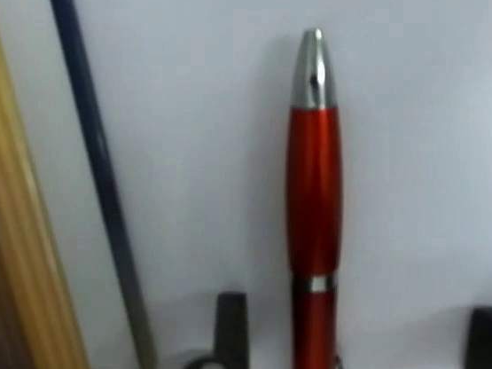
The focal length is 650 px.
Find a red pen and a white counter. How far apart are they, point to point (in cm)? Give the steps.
Red pen: pixel (313, 196), depth ≈ 14.5 cm
White counter: pixel (410, 196), depth ≈ 15.1 cm
Offset in the image plane ≈ 2.3 cm
Depth offset = 15.1 - 14.5 = 0.6 cm
Distance = sqrt(offset in the image plane^2 + depth offset^2) = sqrt(2.3^2 + 0.6^2) = 2.4 cm
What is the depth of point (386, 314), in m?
0.164
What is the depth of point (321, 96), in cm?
13.9
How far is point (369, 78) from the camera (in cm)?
14.3
